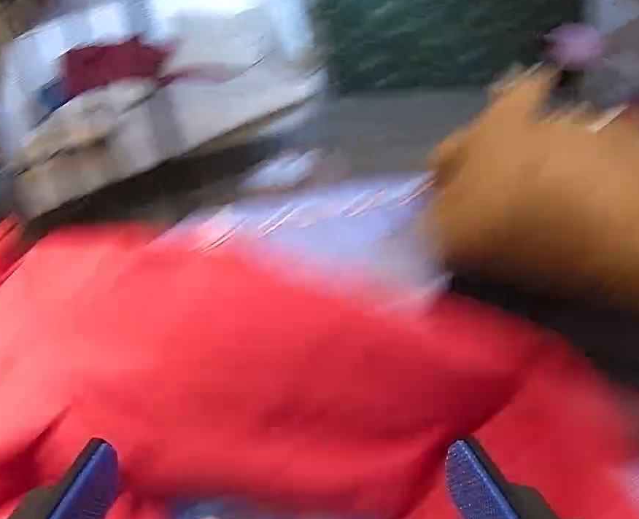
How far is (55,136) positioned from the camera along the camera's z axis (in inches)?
45.44

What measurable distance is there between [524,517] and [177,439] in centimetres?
16.2

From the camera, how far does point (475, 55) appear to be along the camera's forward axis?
2111 mm

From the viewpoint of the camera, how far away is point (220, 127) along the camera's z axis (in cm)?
133.4

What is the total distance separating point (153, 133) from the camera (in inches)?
50.61

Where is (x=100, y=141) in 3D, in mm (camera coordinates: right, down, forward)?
(-640, -370, 1202)

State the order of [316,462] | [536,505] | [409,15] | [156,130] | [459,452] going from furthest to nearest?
[409,15]
[156,130]
[316,462]
[459,452]
[536,505]

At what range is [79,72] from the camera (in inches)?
53.95

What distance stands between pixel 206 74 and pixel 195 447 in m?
1.443

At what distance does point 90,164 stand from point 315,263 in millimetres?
1102

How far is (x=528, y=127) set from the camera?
0.240m

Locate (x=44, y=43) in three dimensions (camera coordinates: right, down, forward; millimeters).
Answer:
(-1018, -881, 1360)

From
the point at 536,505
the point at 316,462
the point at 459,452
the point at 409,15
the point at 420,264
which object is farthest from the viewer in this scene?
the point at 409,15

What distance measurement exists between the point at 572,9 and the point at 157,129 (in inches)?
91.23

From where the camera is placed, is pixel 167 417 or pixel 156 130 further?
pixel 156 130

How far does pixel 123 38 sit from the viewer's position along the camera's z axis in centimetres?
143.8

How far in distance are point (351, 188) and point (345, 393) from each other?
0.346 metres

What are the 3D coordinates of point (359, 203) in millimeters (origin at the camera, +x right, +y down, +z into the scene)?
(44, -61, 484)

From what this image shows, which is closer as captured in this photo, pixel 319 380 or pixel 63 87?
pixel 319 380

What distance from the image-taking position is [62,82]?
1393 millimetres

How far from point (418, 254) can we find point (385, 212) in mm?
73

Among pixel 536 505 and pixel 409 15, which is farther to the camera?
pixel 409 15

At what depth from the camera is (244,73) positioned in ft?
4.626
